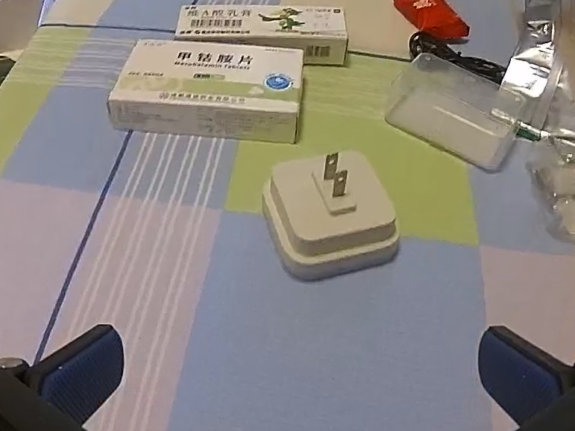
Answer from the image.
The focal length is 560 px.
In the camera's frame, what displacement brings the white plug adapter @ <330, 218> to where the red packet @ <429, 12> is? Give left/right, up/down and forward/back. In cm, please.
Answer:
9.2 centimeters right, 16.4 centimeters up, 15.8 centimeters forward
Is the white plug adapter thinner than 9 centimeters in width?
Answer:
yes
